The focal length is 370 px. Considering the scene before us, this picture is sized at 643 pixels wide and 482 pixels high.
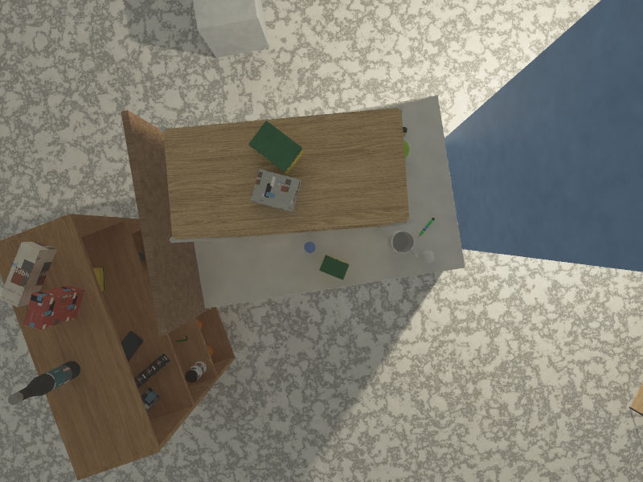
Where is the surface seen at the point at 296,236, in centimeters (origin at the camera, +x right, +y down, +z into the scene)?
(-8.6, -1.6, 128.9)

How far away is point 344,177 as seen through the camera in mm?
762

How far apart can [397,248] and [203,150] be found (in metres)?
0.748

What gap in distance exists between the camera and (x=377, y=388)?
7.157ft

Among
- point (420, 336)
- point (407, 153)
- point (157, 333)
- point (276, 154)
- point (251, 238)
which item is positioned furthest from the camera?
point (420, 336)

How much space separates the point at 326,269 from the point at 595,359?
1.895 meters

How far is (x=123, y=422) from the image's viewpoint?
1.262 meters

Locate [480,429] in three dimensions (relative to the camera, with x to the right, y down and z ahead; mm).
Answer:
(939, 1115, 2161)

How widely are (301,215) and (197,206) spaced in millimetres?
224

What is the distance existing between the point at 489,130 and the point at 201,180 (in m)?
1.206

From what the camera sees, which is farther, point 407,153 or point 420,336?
point 420,336

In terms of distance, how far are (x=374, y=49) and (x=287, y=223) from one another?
1790 millimetres

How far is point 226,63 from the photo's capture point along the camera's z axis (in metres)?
2.178

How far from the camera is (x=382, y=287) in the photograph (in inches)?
85.33

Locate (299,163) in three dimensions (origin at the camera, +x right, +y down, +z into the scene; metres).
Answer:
(-0.046, -0.162, 0.765)

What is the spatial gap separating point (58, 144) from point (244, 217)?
2123mm

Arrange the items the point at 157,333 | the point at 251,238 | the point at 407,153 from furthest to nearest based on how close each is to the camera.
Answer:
the point at 157,333 > the point at 251,238 > the point at 407,153

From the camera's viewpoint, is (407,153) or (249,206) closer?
(249,206)

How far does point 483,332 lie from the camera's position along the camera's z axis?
2149 millimetres

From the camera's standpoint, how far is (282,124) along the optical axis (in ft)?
2.510

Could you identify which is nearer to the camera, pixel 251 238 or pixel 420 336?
pixel 251 238

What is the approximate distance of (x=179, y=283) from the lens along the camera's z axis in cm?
114.0

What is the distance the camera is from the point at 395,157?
75.7cm
